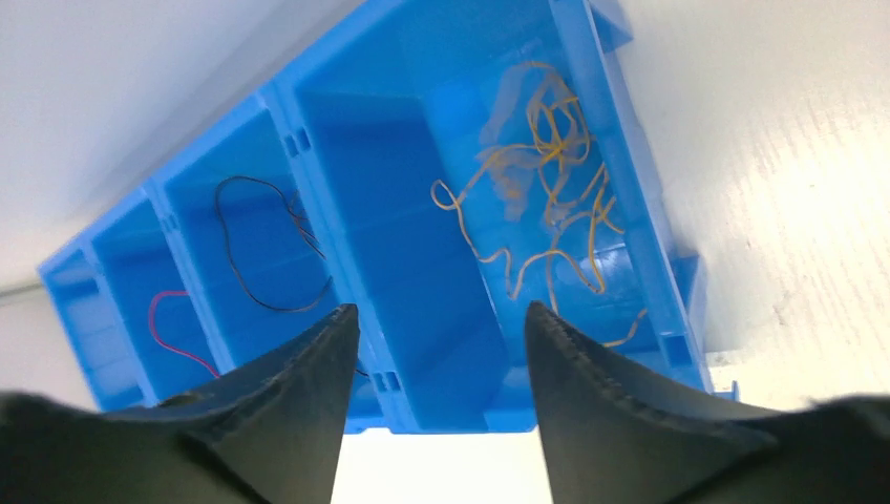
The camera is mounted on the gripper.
What advance is still needed to bring the fingertips level with the blue bin at pixel (381,99) in centimetres? No need to be exact. Leave out the unit. -> 17
Verify: TCP axis passes within 2 cm of the blue bin at pixel (381,99). -> No
